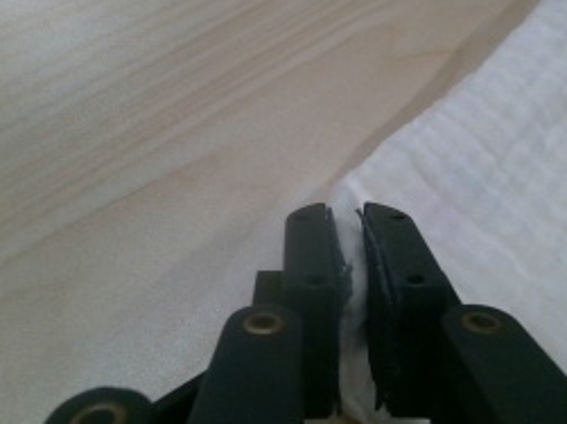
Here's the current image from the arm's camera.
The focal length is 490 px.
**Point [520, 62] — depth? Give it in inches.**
6.3 in or so.

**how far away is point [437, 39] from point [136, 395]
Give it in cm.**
~14.5 cm

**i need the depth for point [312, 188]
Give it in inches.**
Roughly 5.0 in.

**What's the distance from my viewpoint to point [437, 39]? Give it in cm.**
16.0 cm or so.

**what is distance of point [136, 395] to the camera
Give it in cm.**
Approximately 6.1 cm.

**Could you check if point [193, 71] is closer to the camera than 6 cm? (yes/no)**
no

